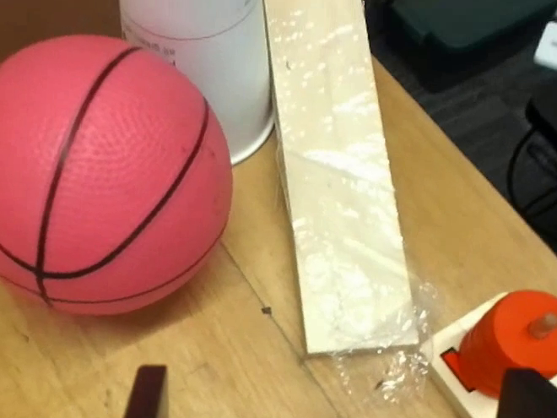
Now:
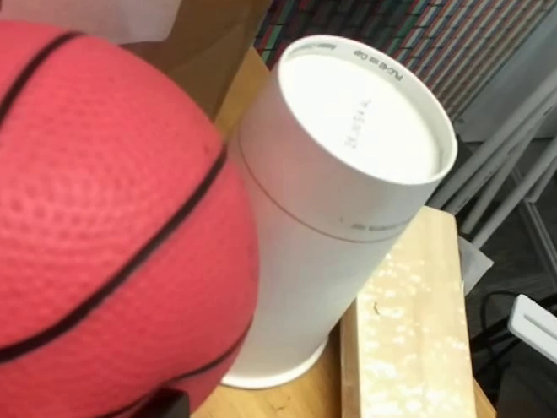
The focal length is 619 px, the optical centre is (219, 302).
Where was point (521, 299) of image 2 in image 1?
[551, 27]
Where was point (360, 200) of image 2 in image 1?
out of view
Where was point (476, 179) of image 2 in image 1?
out of view
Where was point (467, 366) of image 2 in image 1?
[370, 88]
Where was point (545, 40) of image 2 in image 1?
out of view
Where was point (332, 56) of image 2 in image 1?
out of view
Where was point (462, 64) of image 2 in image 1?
out of view
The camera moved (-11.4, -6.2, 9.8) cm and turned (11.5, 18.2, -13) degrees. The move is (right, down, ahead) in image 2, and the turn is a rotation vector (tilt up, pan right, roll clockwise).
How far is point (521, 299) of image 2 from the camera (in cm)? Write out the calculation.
Match in image 1: (551, 27)
Lens distortion: small
Corrected for the turn = (551, 27) rotated by (-11.5, -18.2, 13) degrees = (349, 234)
Parallax in x = 349 - 521 = -172 px
Pixels from centre = 349 - 219 = 130 px
Depth = (focal length × move right - pixels from centre × move ahead) / parallax = (619 × (-11.4) - 130 × 9.8) / (-172) = (-7056.6 - 1274) / (-172) = -8330.6 / (-172) = 48.4 cm
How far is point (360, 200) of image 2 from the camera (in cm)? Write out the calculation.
Match in image 1: out of view, so can't triangulate
Depth ≈ 16.7 cm
